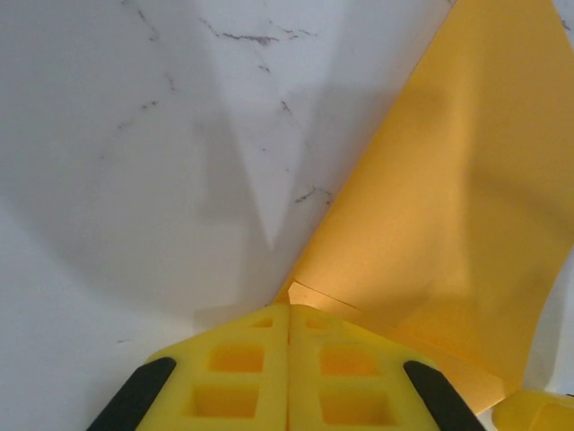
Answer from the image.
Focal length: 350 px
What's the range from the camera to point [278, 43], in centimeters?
~8.3 cm

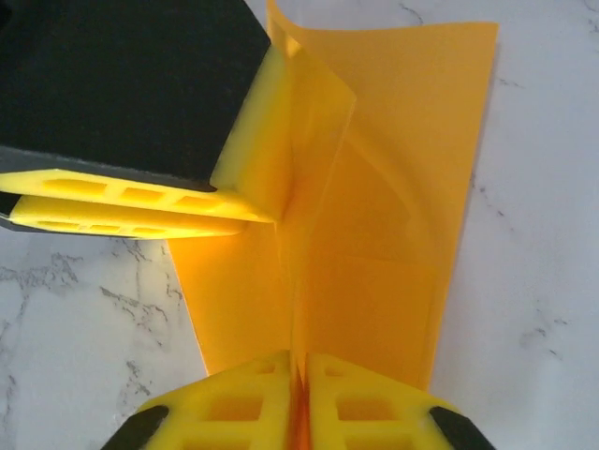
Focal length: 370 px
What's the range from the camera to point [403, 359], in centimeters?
~9.4 cm

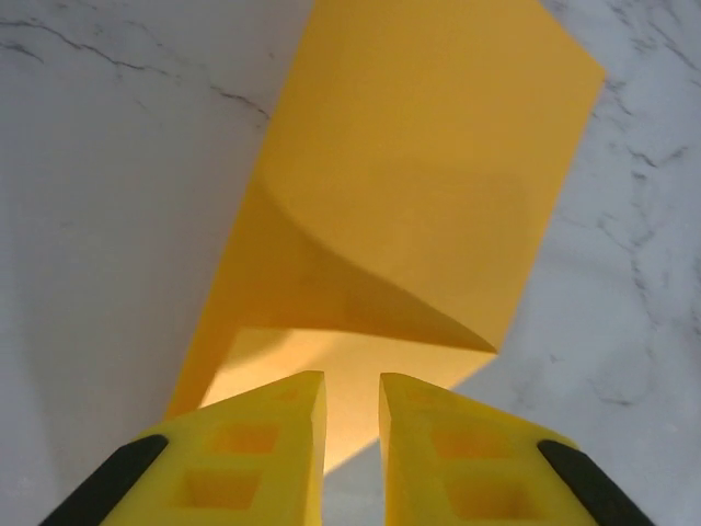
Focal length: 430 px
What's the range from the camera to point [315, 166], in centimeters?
~11.7 cm

